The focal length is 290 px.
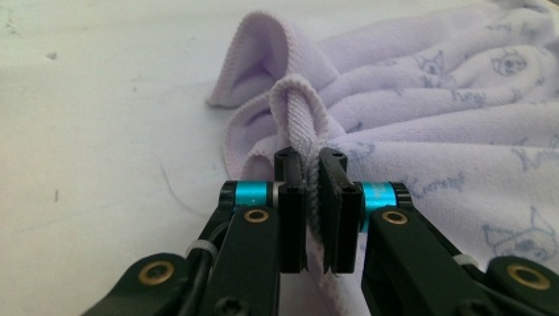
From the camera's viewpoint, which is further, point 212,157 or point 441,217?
point 212,157

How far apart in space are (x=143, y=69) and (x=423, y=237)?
0.18 m

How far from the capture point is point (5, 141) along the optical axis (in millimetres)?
131

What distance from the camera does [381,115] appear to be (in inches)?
5.29

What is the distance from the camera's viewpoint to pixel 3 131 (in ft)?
0.44

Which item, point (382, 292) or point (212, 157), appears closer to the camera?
point (382, 292)

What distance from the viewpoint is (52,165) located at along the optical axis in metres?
0.13

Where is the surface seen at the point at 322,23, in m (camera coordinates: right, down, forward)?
(0.036, -0.115, 0.243)

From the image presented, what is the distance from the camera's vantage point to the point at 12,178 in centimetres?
12.1

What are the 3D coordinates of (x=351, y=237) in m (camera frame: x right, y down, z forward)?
(0.019, 0.021, 0.075)

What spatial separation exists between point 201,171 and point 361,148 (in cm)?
7.5

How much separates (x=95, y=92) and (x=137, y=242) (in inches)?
3.73

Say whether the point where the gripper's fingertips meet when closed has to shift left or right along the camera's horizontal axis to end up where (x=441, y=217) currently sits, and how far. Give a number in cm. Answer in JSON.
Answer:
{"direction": "right", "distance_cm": 4.7}

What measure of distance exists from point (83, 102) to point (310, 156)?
131mm

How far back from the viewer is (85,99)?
0.502 ft

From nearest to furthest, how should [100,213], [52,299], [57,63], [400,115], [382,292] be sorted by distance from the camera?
[382,292]
[52,299]
[100,213]
[400,115]
[57,63]

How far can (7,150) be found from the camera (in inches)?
5.05

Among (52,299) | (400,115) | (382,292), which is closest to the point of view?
(382,292)

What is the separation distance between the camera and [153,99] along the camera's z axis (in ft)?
0.53

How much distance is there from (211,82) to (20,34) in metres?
0.12

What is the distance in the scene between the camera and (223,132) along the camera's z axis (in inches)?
6.02

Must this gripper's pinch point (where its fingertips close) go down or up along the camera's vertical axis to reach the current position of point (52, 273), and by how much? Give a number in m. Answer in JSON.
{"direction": "down", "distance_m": 0.034}

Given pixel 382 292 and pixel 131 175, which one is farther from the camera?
pixel 131 175

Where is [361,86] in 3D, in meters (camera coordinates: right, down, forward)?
(0.043, -0.037, 0.149)

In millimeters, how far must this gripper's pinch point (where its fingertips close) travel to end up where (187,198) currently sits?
53

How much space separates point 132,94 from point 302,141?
114mm

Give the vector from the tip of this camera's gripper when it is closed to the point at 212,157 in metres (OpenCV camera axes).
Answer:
(-0.043, -0.008, 0.029)
